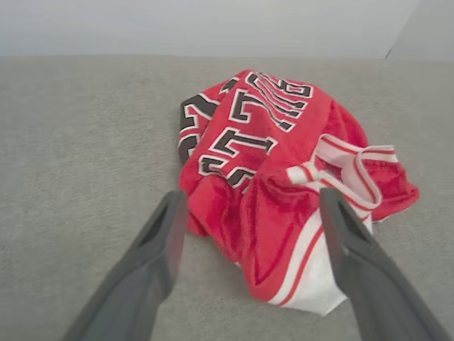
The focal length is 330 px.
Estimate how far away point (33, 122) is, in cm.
30.8
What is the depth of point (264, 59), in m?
0.47
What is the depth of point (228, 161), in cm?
25.3
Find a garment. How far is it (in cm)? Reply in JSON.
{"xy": [273, 173], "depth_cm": 21.9}
